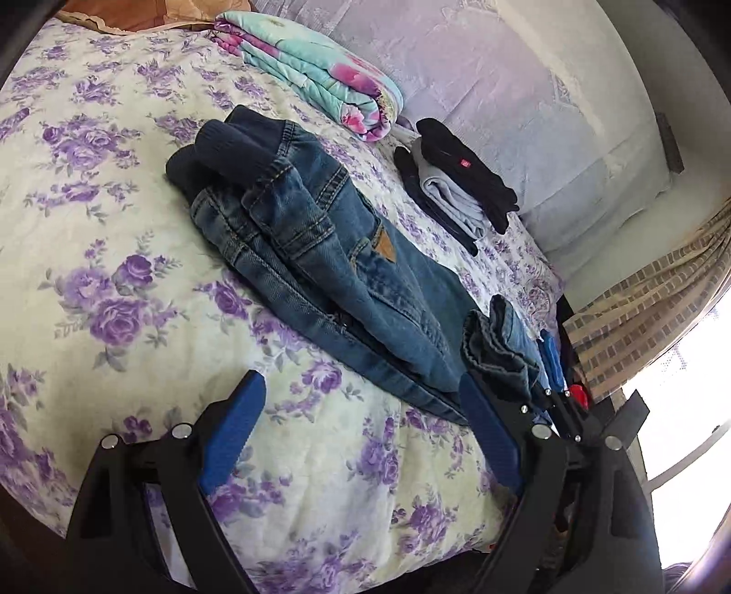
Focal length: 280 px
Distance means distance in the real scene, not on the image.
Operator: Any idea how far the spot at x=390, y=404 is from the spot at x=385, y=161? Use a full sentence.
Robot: distance from the spot at x=390, y=404 to the spot at x=385, y=161 is roughly 51.6 centimeters
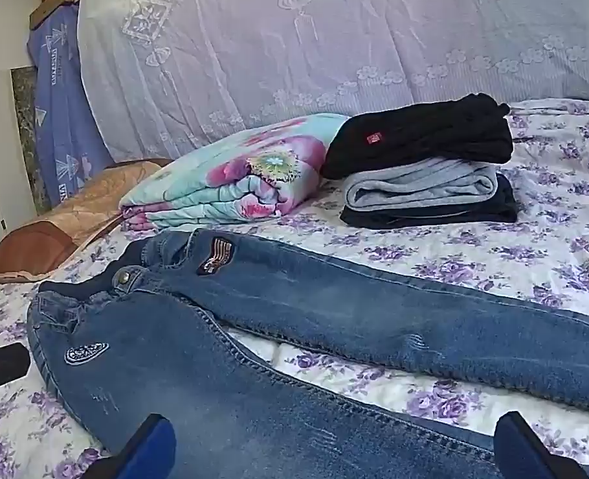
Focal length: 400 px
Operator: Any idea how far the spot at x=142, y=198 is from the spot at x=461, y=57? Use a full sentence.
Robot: distance from the spot at x=142, y=198 to the spot at x=461, y=57 is roughly 77.2 centimeters
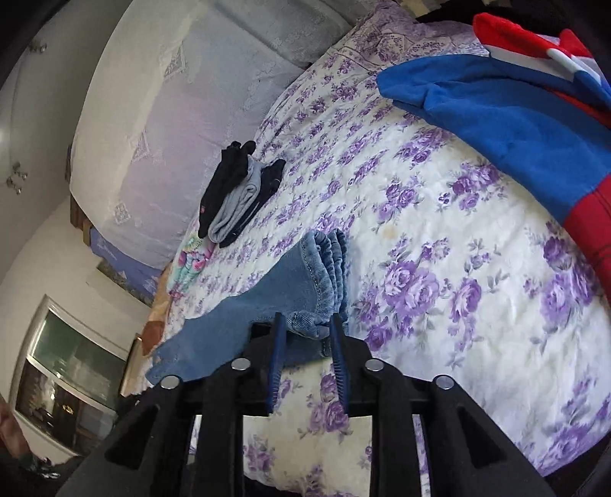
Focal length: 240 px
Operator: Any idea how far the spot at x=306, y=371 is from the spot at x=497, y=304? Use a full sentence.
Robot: distance from the spot at x=306, y=371 to the spot at x=497, y=304 is roughly 14.9 centimeters
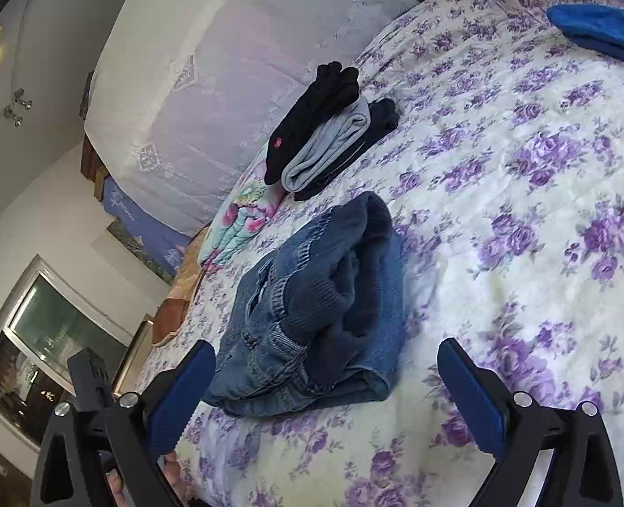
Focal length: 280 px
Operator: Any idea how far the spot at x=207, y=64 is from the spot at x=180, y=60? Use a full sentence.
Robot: distance from the spot at x=207, y=64 to the spot at x=180, y=60 is roughly 13.3 centimeters
